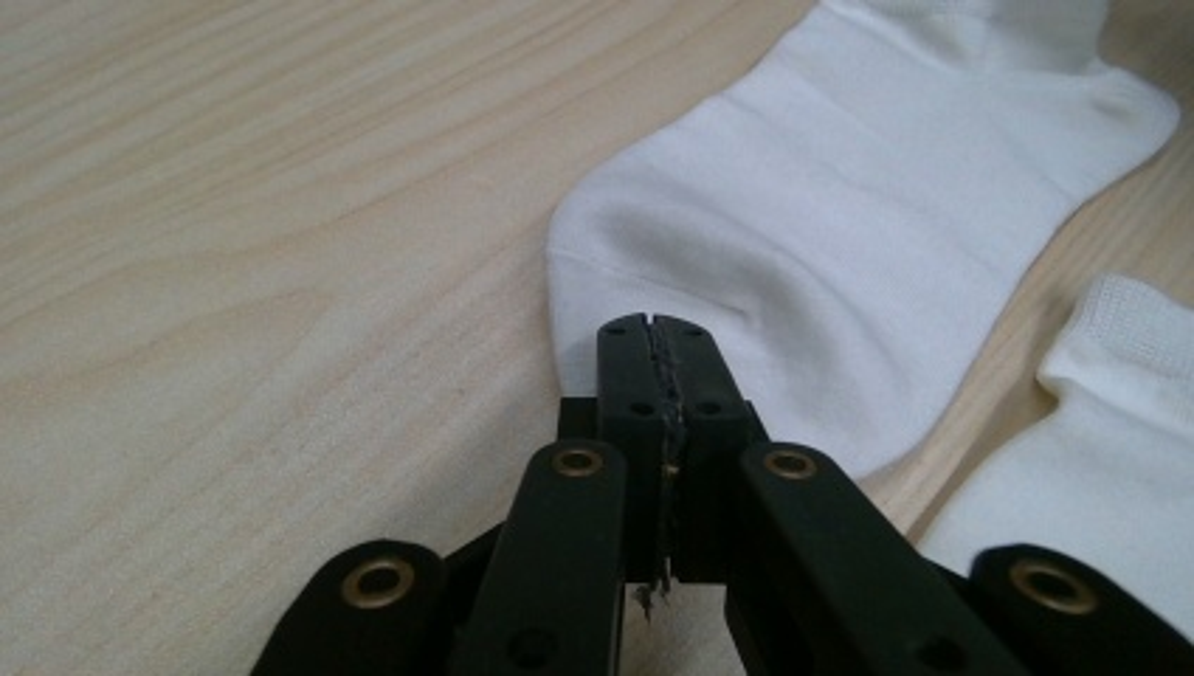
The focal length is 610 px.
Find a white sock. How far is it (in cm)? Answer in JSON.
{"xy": [826, 221], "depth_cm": 13.8}
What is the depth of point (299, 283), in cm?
11.9
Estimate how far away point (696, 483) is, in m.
0.075
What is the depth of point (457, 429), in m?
0.109
